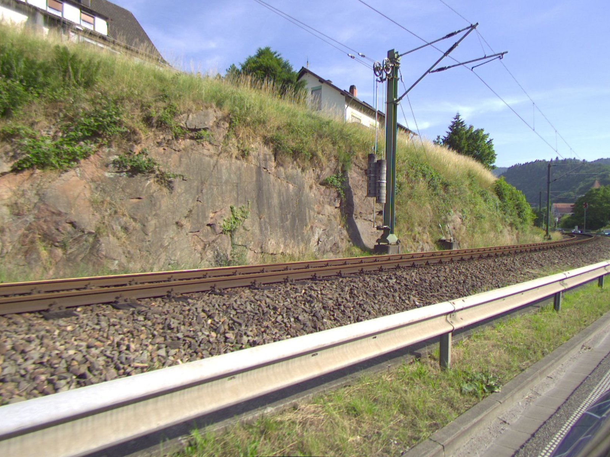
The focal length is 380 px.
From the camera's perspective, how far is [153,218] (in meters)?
8.65

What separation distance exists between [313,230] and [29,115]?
8.38 meters

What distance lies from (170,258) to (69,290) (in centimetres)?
363

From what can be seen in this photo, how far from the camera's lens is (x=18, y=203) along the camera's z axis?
23.0ft

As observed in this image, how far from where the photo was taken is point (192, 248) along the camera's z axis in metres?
9.34

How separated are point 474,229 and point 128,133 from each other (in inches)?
745

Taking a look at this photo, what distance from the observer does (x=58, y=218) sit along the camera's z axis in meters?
7.36

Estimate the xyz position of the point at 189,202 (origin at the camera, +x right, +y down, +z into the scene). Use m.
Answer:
(-2.92, -0.62, 9.48)

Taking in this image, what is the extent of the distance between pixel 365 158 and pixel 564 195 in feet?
224

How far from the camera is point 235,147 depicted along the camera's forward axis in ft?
36.0

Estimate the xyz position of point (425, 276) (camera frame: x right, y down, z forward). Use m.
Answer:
(2.23, 0.85, 7.08)

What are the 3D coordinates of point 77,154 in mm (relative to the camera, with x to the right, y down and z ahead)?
(-4857, -1530, 7898)

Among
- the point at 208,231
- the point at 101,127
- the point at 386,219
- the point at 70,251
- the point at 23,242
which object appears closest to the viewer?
the point at 23,242

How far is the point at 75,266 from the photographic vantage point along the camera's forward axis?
7.36 meters

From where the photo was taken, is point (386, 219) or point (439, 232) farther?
point (439, 232)

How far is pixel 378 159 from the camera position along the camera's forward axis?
555 inches

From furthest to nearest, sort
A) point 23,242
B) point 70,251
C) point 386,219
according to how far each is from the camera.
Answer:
point 386,219, point 70,251, point 23,242

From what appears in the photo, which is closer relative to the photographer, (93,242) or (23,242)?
(23,242)

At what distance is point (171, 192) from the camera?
9.11 meters

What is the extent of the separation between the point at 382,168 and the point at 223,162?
20.5ft

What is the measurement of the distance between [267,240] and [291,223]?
1.24 metres

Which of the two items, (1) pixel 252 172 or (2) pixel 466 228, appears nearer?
(1) pixel 252 172

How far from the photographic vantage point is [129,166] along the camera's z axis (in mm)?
8632
